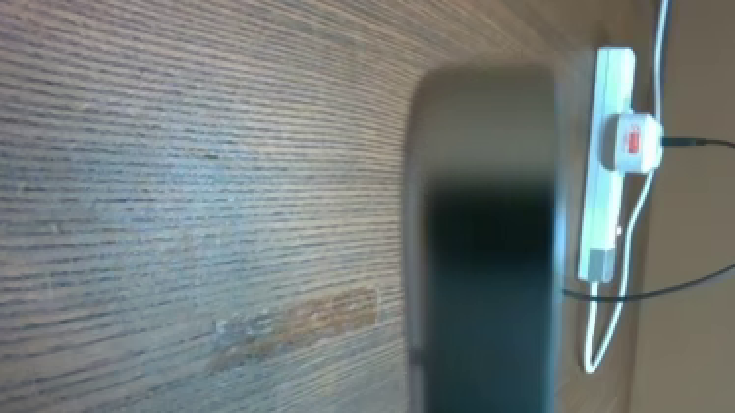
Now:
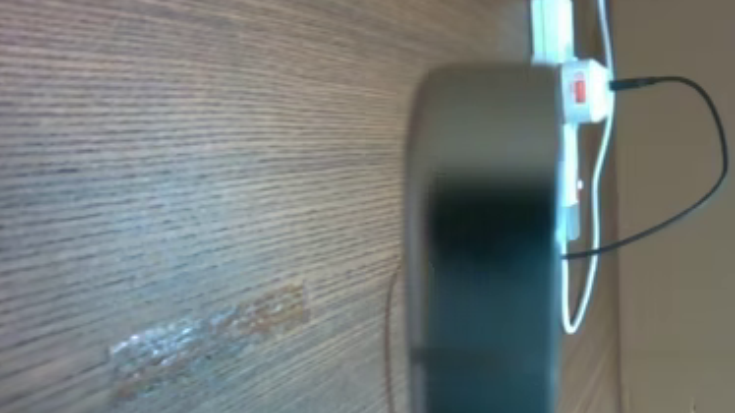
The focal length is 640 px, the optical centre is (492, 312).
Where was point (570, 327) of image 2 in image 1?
[589, 367]
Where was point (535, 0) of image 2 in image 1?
[602, 52]
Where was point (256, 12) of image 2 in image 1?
[375, 36]
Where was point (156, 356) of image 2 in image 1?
[250, 335]
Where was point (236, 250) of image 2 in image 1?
[327, 248]
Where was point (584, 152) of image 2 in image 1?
[626, 201]
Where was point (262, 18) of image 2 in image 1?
[379, 42]
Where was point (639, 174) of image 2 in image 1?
[671, 227]
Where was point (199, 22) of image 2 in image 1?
[330, 40]
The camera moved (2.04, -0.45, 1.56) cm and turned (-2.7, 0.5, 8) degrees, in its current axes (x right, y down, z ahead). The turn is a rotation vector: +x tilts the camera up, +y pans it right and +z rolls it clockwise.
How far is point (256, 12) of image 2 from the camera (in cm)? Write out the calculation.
Match in image 1: (375, 36)
Lens distortion: small
Corrected for the turn = (375, 36) rotated by (2.7, -0.5, -8) degrees = (326, 19)
Parallax in x = 326 - 256 = 70 px
Pixels from centre = 326 - 492 = -166 px
Depth = (focal length * move right - pixels from centre * move ahead) / parallax = (640 * 2.04 - (-166) * 1.56) / 70 = (1305.6 - (-258.96)) / 70 = 1564.56 / 70 = 22.4 cm
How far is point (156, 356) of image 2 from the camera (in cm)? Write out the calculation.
Match in image 1: (250, 335)
Lens distortion: small
Corrected for the turn = (250, 335) rotated by (2.7, -0.5, -8) degrees = (248, 339)
Parallax in x = 248 - 156 = 92 px
Pixels from centre = 248 - 492 = -244 px
Depth = (focal length * move right - pixels from centre * move ahead) / parallax = (640 * 2.04 - (-244) * 1.56) / 92 = (1305.6 - (-380.64)) / 92 = 1686.24 / 92 = 18.3 cm
